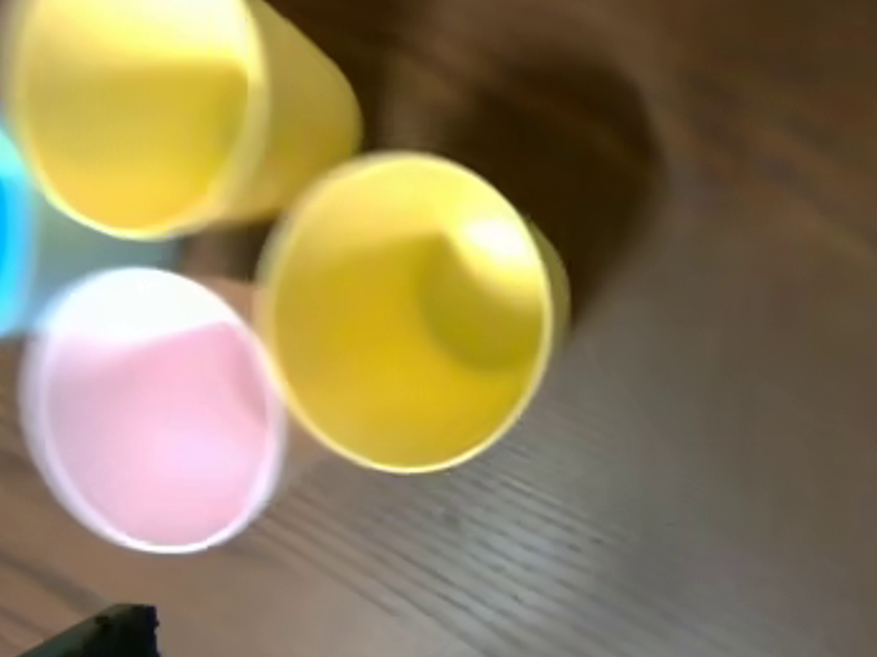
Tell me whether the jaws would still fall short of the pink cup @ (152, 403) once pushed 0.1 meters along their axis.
yes

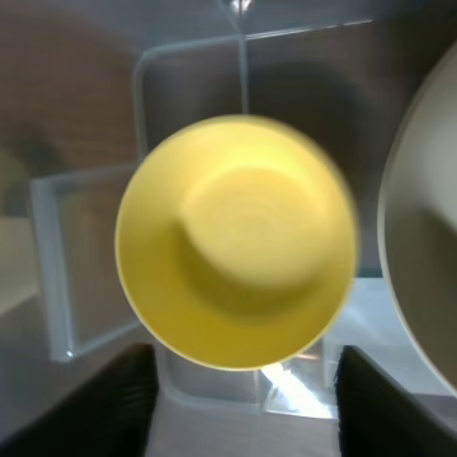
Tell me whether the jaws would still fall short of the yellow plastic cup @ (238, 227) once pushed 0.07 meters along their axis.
yes

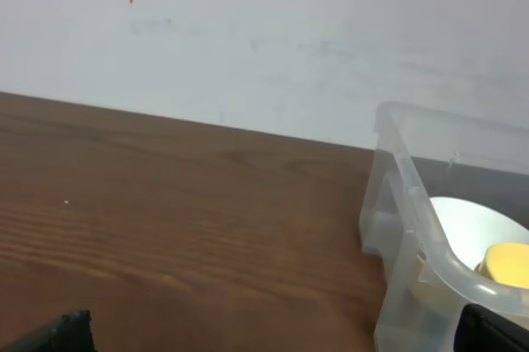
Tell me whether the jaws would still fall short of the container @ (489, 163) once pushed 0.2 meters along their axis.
yes

